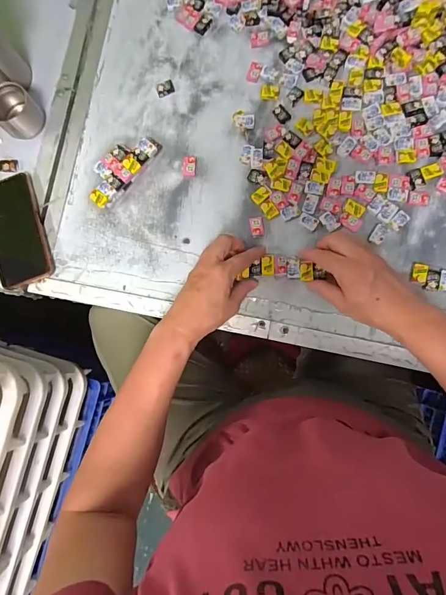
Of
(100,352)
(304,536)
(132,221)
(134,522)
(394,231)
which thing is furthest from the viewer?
(100,352)

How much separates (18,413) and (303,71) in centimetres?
64.8

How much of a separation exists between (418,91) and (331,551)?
54.9 centimetres

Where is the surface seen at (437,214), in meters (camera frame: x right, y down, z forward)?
(0.283, -0.109, 0.479)

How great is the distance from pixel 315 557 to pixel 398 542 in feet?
0.167

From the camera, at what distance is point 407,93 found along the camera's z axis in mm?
493

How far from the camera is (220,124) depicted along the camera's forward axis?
1.735 ft

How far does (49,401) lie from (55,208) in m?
0.318

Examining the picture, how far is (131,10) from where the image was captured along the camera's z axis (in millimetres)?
563

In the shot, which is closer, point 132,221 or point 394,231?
point 394,231

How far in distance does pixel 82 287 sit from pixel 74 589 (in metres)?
0.361

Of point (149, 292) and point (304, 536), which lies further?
point (149, 292)

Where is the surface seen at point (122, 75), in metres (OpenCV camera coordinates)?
(-0.153, -0.339, 0.554)

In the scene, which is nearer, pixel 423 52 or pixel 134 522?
pixel 134 522

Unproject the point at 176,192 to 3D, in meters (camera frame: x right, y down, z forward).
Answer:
(-0.067, -0.152, 0.526)

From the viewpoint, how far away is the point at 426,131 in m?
0.485

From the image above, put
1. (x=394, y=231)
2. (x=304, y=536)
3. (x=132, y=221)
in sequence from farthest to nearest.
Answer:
1. (x=132, y=221)
2. (x=394, y=231)
3. (x=304, y=536)

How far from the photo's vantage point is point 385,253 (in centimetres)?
47.9

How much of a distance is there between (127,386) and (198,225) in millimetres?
245

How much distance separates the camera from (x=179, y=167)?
0.529 metres

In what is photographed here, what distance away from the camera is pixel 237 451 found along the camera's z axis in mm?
337

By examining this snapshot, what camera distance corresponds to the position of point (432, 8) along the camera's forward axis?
0.492m

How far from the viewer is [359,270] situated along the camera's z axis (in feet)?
1.316
